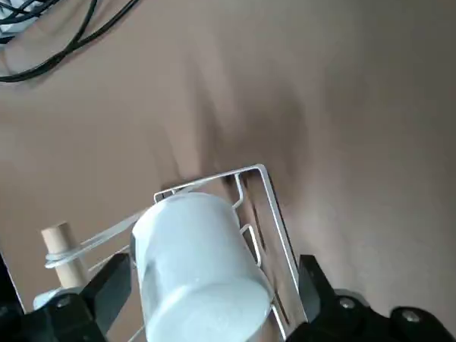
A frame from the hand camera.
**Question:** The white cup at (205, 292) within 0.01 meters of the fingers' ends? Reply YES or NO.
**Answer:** NO

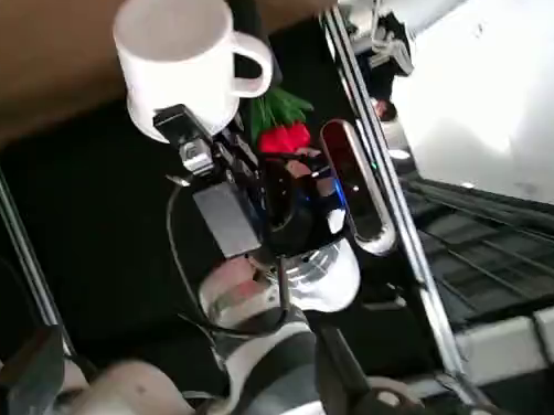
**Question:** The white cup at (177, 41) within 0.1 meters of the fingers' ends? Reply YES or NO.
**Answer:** NO

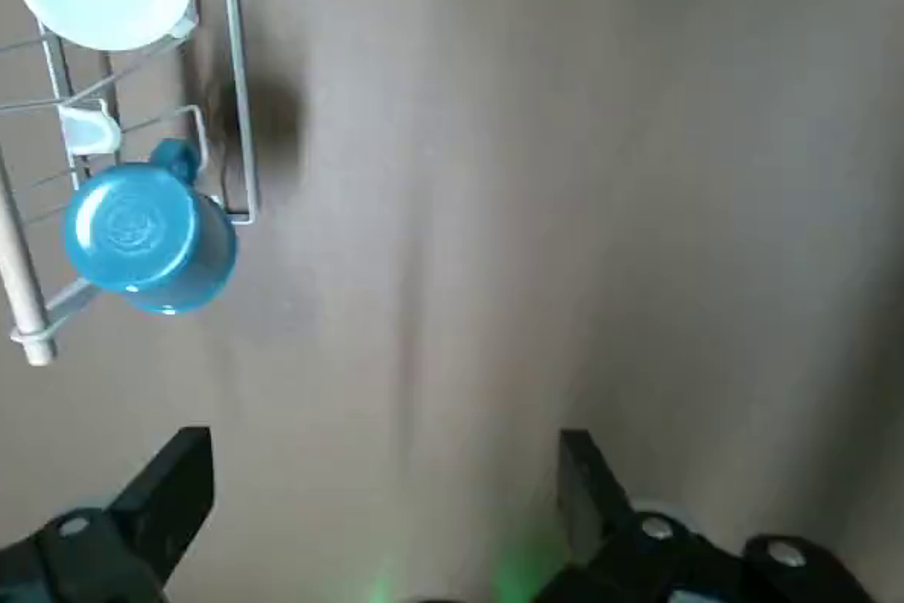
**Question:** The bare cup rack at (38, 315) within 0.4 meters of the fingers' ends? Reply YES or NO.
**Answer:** YES

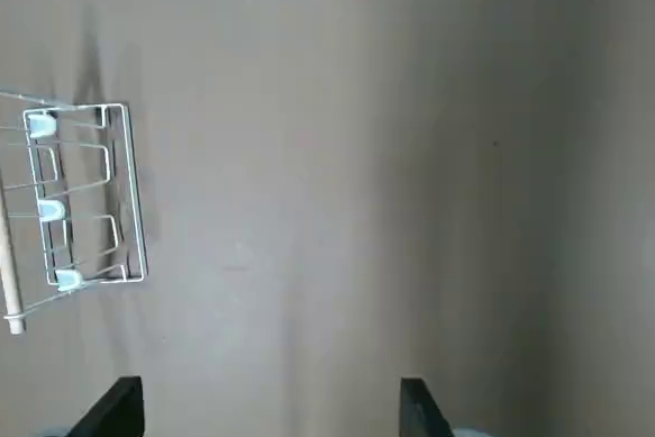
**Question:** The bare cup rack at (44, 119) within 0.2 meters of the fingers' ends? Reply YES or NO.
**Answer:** NO

